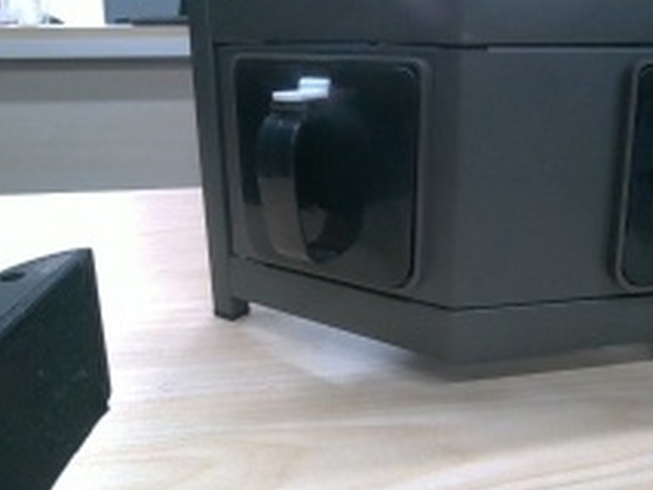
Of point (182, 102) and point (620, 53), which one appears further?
point (182, 102)

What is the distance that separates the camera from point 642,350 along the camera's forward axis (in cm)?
29.2

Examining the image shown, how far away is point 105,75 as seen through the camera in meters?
1.556

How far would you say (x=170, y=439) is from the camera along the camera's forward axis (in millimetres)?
241

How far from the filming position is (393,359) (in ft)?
0.965

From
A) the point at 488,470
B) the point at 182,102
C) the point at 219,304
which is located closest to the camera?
the point at 488,470

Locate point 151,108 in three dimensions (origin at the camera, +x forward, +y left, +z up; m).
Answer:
(1.600, 0.414, 0.326)

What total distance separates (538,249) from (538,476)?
8.0cm

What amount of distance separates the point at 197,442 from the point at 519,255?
0.134 m

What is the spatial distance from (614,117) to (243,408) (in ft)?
0.575

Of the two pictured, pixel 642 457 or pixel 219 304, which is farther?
pixel 219 304

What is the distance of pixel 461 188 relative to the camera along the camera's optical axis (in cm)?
23.2

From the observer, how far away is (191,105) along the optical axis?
161.5 centimetres

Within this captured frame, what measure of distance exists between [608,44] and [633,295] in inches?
3.87

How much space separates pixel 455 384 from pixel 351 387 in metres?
0.043

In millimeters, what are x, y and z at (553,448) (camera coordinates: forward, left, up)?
(229, -79, -71)

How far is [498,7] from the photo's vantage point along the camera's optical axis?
21.6 cm

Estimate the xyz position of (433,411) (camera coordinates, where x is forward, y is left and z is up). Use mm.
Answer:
(254, -41, -64)

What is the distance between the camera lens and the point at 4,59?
1504 mm

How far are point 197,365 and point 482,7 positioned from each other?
0.607 ft

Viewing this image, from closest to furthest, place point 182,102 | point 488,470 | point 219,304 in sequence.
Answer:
point 488,470, point 219,304, point 182,102

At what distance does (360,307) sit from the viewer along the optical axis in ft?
0.911
